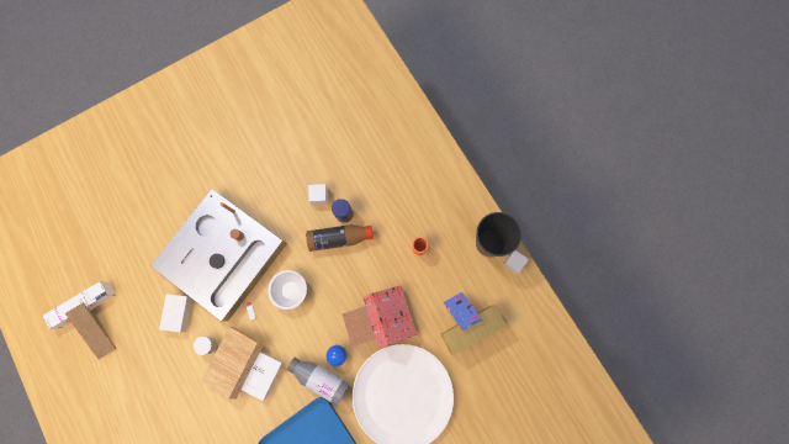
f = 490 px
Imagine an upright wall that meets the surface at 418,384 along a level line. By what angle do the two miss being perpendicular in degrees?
0 deg
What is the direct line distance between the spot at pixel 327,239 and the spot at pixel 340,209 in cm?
7.1 centimeters
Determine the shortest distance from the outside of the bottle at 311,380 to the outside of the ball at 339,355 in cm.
1.3 centimeters
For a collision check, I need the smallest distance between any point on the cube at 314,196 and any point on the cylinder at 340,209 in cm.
2.3 centimeters
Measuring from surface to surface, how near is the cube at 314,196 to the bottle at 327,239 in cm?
5.8 centimeters
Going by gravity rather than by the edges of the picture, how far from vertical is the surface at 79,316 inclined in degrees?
72 deg
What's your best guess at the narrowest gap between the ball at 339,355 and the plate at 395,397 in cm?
3.3 centimeters
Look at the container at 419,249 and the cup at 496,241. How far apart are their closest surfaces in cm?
9.8 centimeters
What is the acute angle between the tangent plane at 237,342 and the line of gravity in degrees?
72 deg
